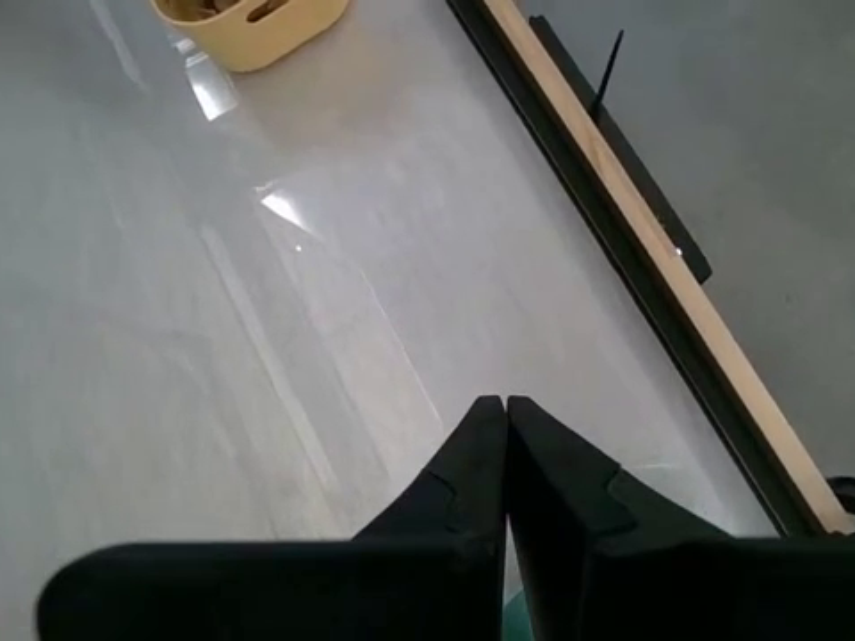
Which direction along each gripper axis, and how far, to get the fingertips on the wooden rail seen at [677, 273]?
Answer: 0.143 m to the right, then 0.053 m down, then 0.288 m forward
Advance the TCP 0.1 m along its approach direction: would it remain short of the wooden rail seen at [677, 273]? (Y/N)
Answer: Y
